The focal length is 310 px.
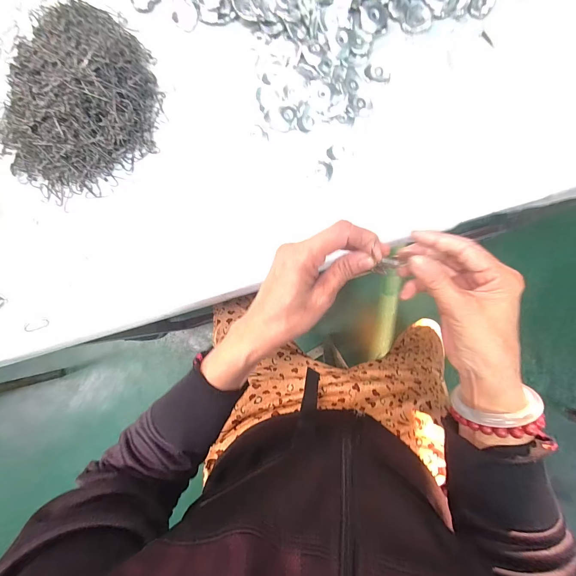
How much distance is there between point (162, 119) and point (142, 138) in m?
0.04

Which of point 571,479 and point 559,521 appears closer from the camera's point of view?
point 559,521

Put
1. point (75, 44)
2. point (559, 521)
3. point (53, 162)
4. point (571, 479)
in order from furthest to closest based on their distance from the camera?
1. point (571, 479)
2. point (53, 162)
3. point (75, 44)
4. point (559, 521)

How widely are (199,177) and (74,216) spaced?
18.6 cm

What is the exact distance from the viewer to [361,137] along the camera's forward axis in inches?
15.91

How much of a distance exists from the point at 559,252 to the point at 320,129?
1380mm

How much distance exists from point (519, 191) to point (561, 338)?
1.03 m

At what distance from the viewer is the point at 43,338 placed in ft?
1.38

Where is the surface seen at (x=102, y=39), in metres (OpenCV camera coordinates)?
(-0.227, -0.304, 0.377)

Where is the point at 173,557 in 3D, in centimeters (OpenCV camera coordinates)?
(-6.3, 14.9, 17.0)

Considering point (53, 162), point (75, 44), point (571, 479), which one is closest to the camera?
point (75, 44)

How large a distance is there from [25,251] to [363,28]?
54.8 cm

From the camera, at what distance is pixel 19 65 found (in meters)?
0.39

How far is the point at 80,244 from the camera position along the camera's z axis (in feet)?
1.43

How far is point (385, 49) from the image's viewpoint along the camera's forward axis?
40.9 centimetres

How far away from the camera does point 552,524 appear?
24.2 centimetres

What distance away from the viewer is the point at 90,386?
4.024 ft

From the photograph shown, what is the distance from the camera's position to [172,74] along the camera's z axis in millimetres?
432

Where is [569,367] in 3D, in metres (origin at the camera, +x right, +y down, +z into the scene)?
(1.001, 0.281, 1.093)

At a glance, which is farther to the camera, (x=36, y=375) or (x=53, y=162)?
(x=36, y=375)

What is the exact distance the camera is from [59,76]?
14.82 inches

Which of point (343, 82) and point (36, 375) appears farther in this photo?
point (36, 375)

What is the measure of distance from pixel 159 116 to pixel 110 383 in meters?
1.14
